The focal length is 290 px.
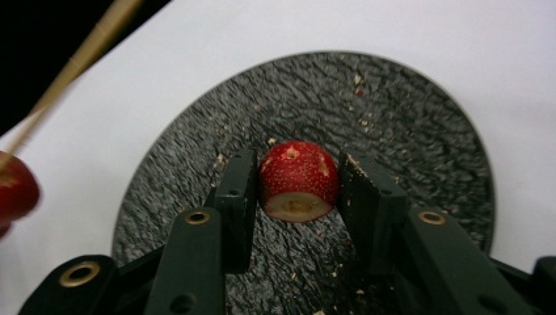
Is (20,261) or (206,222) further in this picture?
(20,261)

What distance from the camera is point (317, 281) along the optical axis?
128 millimetres

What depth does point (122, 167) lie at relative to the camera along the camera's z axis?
0.255 metres

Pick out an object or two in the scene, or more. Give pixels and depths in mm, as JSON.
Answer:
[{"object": "plate", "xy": [407, 130], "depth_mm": 152}]

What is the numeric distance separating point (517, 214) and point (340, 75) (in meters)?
0.123

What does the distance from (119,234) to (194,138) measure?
0.265ft

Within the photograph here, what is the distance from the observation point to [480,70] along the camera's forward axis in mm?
177

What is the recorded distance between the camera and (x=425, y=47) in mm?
205

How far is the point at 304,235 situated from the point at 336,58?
0.408ft

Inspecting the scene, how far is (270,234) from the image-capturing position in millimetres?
153

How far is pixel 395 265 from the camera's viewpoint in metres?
0.074

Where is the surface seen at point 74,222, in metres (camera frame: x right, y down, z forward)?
(-0.170, 0.055, 0.236)

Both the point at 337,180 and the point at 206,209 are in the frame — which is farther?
the point at 337,180

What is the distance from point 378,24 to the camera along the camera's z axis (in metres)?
0.241

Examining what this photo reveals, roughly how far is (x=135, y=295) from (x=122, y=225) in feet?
0.450

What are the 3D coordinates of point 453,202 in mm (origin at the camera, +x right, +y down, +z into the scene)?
(74, 19, 120)

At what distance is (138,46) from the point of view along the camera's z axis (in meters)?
0.419

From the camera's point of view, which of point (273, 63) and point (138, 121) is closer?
point (273, 63)
